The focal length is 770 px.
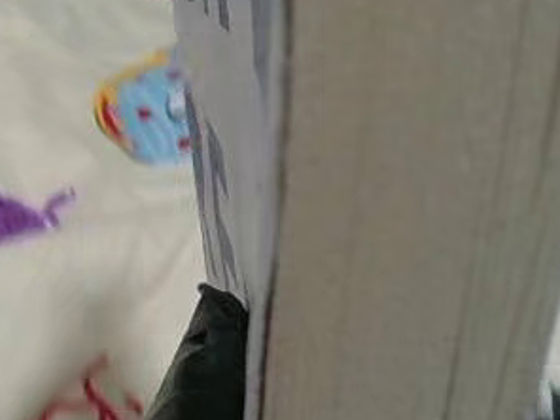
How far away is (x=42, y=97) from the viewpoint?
55.0 cm

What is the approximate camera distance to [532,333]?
0.205 ft

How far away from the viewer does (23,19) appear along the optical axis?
2.123ft

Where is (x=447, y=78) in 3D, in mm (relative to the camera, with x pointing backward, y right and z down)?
(-58, 12, -9)

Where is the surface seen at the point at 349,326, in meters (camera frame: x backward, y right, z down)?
(-0.059, 0.005, 0.009)

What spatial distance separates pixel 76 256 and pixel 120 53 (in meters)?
0.31

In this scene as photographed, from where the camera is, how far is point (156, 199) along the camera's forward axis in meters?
0.47

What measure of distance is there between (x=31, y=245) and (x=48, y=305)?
1.50 inches

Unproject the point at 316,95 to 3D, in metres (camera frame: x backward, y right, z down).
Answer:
(-0.057, 0.003, -0.008)

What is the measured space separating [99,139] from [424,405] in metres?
0.48

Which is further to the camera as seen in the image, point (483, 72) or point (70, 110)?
point (70, 110)

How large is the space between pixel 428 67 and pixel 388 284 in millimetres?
16

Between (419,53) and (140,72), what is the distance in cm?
55.1

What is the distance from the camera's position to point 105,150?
50.6cm

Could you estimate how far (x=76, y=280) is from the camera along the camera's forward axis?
0.32 meters

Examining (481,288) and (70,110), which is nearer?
(481,288)

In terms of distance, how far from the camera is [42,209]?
44.8 centimetres

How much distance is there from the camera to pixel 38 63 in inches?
23.24

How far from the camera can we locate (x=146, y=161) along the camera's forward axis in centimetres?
50.3

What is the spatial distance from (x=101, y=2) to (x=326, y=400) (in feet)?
2.20
